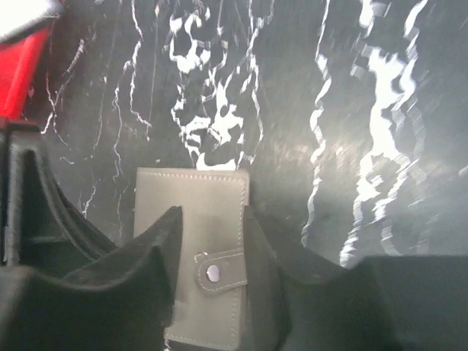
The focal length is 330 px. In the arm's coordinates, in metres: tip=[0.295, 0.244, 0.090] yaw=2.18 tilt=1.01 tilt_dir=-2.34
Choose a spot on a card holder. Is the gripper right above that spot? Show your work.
Card holder: at (209, 194)
Going straight down, the gripper lands at: (233, 212)
Gap right in the image: about -0.015 m
Gap up in the image: about 0.010 m
Image right, in the arm's axes = (cos(yaw), sin(yaw)) = (cos(2.18), sin(2.18)) = (-0.572, 0.820)
Image up, in the arm's axes = (-sin(yaw), cos(yaw)) = (-0.820, -0.572)
Move = gap right * image right + gap up * image up = -0.015 * (-0.572, 0.820) + 0.010 * (-0.820, -0.572) = (0.000, -0.018) m
Target = tip + move = (0.295, 0.244) + (0.000, -0.018) = (0.295, 0.226) m
Length of the move = sqrt(0.000^2 + (-0.018)^2) = 0.018 m
Lined up (within 0.02 m)? 0.018 < 0.02, so yes
